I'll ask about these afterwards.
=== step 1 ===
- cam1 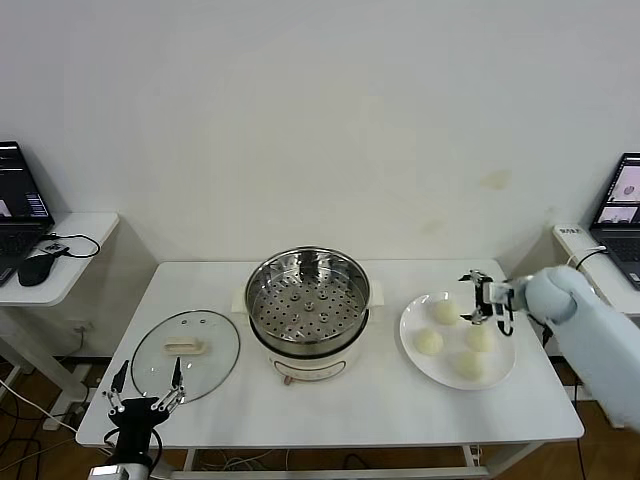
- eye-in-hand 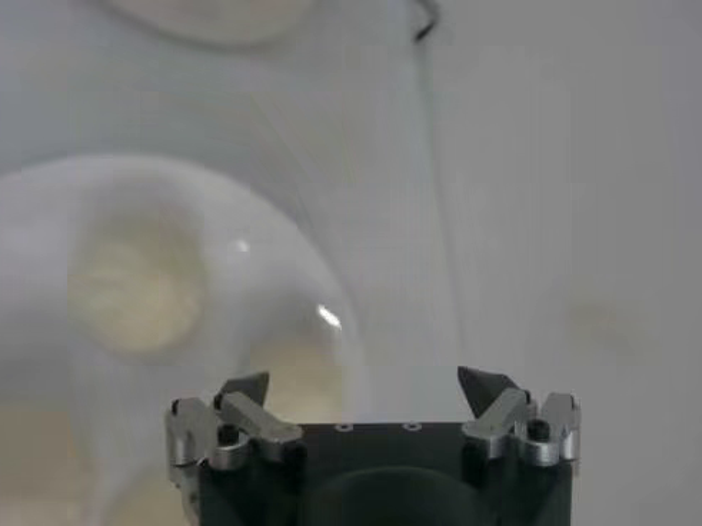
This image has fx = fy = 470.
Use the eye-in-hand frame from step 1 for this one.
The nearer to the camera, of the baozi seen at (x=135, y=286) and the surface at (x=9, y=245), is the surface at (x=9, y=245).
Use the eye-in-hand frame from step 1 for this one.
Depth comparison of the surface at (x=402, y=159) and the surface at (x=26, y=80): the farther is the surface at (x=402, y=159).
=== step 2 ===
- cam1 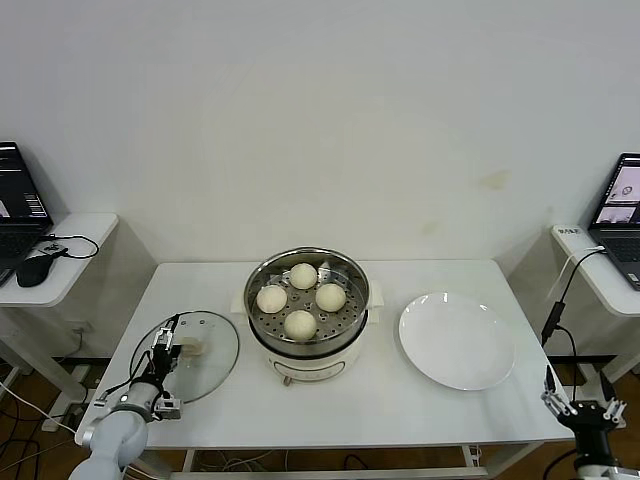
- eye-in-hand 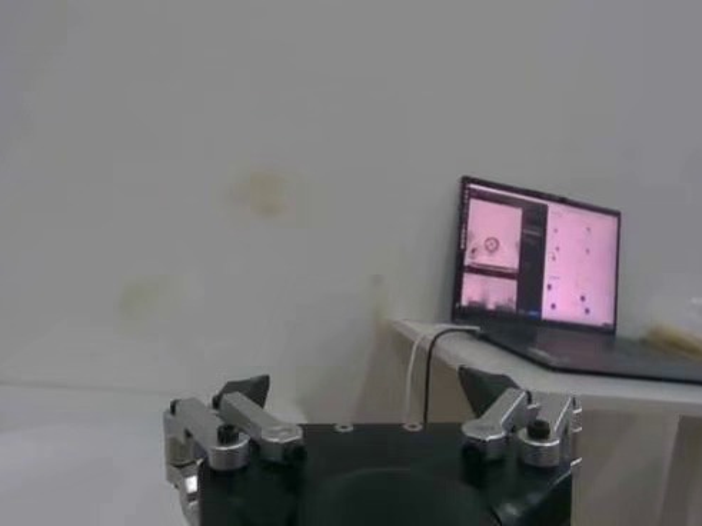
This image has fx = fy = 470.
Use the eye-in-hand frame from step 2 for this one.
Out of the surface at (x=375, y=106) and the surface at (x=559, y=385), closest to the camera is the surface at (x=559, y=385).
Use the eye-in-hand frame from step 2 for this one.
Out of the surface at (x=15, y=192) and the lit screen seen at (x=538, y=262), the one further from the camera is the lit screen seen at (x=538, y=262).
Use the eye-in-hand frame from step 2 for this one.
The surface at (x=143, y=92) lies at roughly 67.7 centimetres from the camera.
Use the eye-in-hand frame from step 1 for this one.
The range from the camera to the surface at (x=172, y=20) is 34.8 centimetres.
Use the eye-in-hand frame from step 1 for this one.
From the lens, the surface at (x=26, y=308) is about 25.0 centimetres away.
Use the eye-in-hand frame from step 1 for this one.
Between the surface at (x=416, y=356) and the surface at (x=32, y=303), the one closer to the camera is the surface at (x=32, y=303).
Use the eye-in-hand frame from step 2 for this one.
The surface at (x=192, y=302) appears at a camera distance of 70.7 centimetres.
